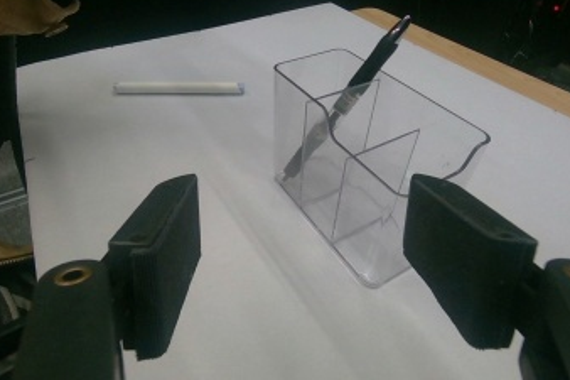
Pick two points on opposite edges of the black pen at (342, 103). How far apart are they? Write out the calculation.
True size ≈ 13.6 cm
Opposite edges: (284, 178), (409, 19)
Apparent size = √((409 - 284)² + (178 - 19)²) = 202 px
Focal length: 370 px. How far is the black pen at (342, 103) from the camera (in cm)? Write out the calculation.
Distance = focal length × true size / apparent size = 370 × 13.6 / 202 = 24.9 cm
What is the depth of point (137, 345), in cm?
7.1
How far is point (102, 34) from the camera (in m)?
0.568
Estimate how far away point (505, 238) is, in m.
0.068
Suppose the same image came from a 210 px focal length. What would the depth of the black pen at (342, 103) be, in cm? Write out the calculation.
Distance = focal length × true size / apparent size = 210 × 13.6 / 202 = 14.1 cm
